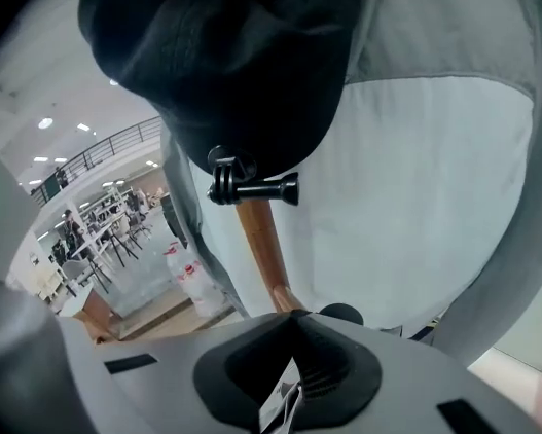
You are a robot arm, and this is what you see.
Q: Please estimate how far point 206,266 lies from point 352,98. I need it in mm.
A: approximately 354 millimeters
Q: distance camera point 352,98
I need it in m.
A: approximately 0.079 meters
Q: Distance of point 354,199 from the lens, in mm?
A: approximately 101 millimeters
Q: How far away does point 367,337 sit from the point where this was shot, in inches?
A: approximately 2.2 inches
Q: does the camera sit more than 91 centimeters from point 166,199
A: yes
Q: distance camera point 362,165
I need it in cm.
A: approximately 9.0 centimeters
